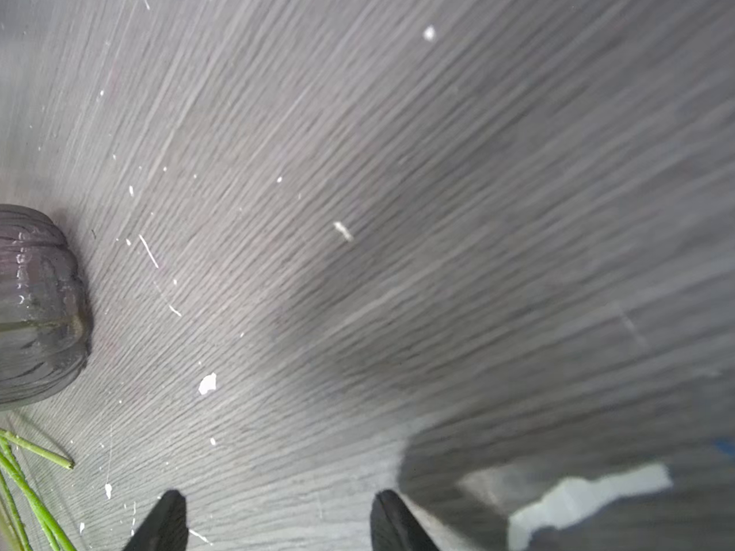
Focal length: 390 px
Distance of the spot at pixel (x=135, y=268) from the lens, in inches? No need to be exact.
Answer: Around 6 in.
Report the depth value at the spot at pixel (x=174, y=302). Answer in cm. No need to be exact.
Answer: Estimated at 14 cm.
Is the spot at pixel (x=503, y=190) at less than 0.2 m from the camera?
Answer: Yes.
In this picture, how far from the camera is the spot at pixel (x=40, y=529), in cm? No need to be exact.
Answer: It's roughly 30 cm from the lens.
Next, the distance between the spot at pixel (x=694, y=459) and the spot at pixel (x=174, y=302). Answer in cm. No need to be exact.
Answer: ~14 cm
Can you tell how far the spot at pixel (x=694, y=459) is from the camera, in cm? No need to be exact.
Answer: Roughly 7 cm.
